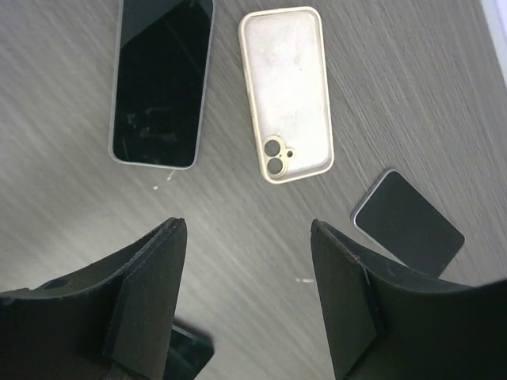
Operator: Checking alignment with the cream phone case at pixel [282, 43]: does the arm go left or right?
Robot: right
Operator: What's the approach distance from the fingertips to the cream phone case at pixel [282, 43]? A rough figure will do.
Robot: 0.21m
